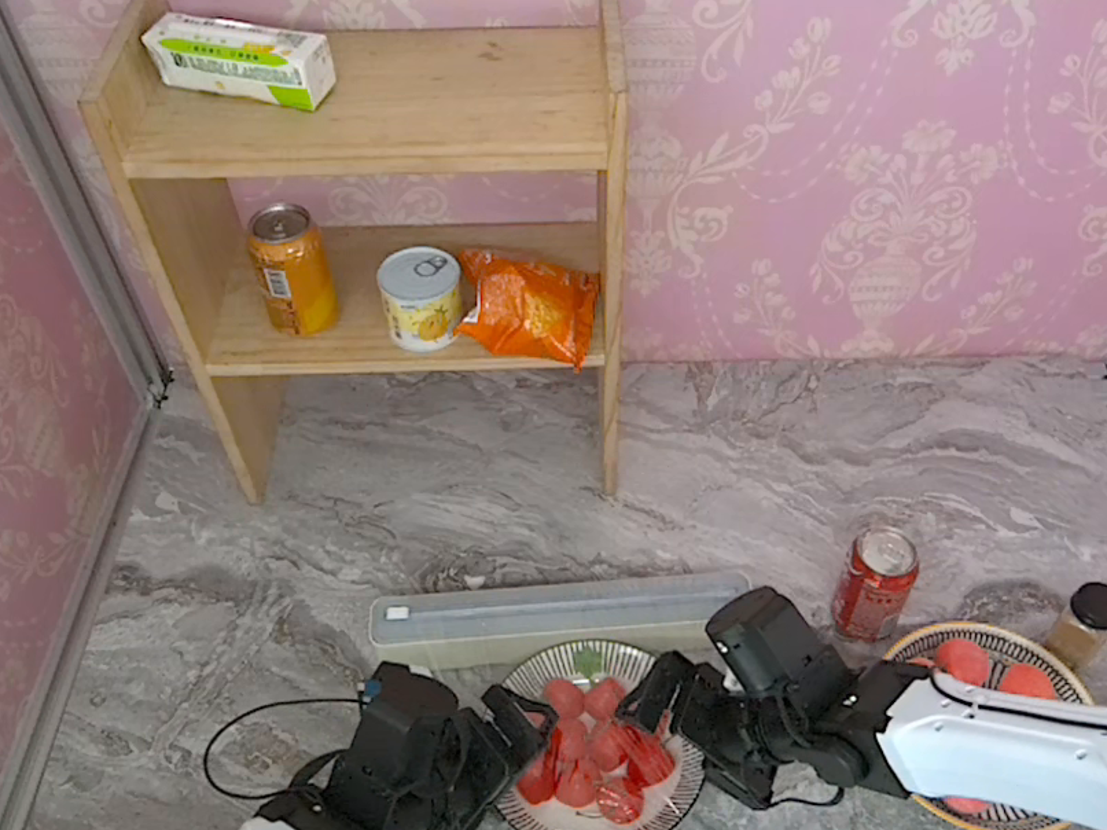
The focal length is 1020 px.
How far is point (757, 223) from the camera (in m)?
1.097
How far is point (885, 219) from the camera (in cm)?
110.0
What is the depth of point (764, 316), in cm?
120.7
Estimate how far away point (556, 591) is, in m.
1.040
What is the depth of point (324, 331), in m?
0.947
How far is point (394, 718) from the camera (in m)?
0.679
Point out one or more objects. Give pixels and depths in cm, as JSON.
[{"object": "orange drink can", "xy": [294, 268], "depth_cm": 89.7}, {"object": "white yellow snack cup", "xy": [420, 285], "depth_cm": 92.4}, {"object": "orange chip bag", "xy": [522, 309], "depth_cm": 92.0}]
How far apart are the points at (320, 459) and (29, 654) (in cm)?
34.9
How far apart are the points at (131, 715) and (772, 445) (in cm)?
71.8
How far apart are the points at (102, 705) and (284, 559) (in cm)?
21.7
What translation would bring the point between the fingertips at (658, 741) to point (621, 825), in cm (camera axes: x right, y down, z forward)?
-3.4, 6.0, -3.8
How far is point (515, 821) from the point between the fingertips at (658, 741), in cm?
13.9
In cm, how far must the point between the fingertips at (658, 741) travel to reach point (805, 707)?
22.2
